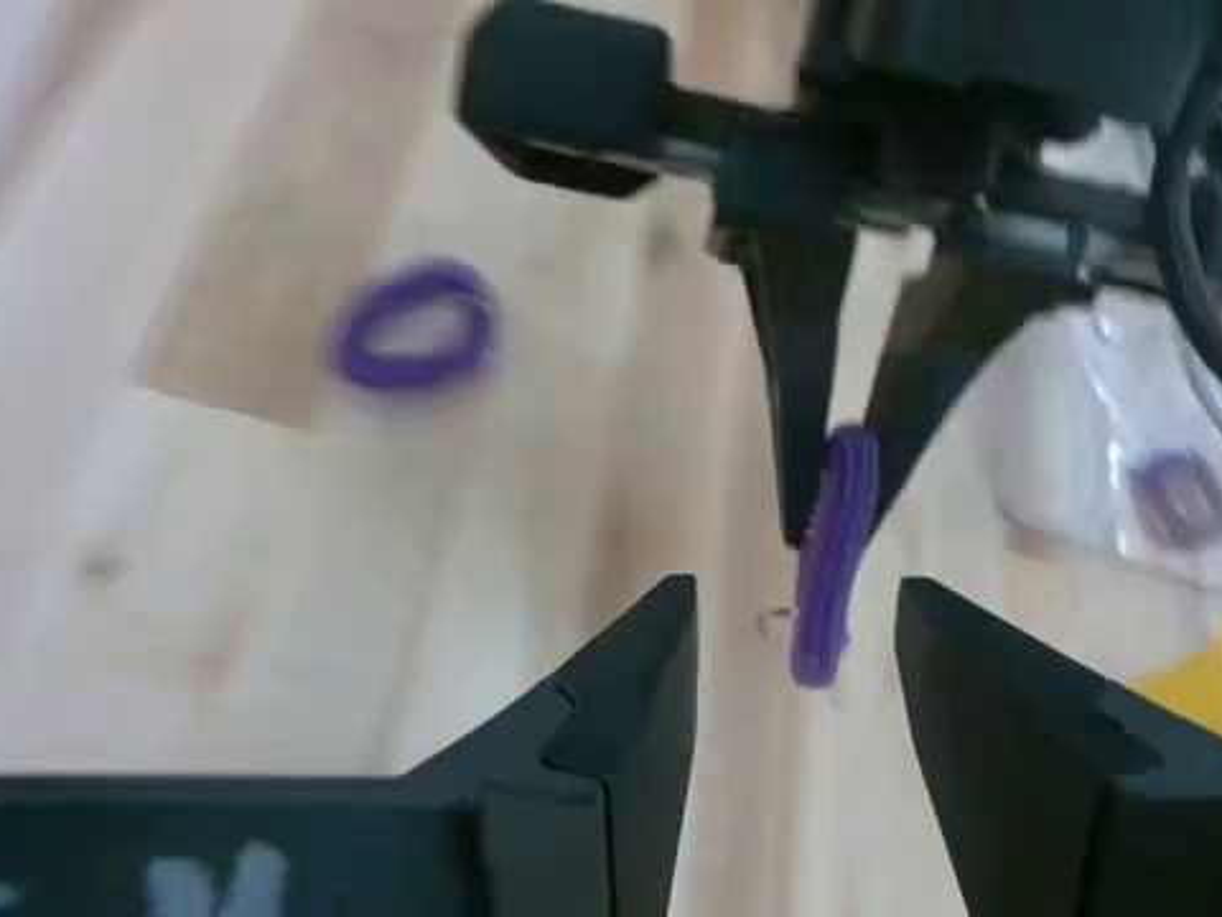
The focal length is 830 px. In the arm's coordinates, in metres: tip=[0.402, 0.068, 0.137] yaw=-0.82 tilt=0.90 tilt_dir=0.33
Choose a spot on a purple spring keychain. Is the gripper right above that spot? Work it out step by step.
Purple spring keychain: pixel (846, 505)
Going straight down, the gripper lands at: (511, 729)
Error right in the picture ≈ 0.041 m
Error up in the picture ≈ 0.037 m
Picture right, in the arm's axes = (cos(yaw), sin(yaw)) = (cos(-0.82), sin(-0.82)) = (0.682, -0.731)
Picture up, in the arm's axes = (-sin(yaw), cos(yaw)) = (0.731, 0.682)
Move = error right × picture right + error up × picture up = 0.041 × (0.682, -0.731) + 0.037 × (0.731, 0.682) = (0.055, -0.005) m
Target = tip + move = (0.402, 0.068) + (0.055, -0.005) = (0.457, 0.063) m
Length of the move = √(0.055² + (-0.005)²) = 0.055 m
Lined up (within 0.02 m)? 0.055 ≥ 0.02, so no
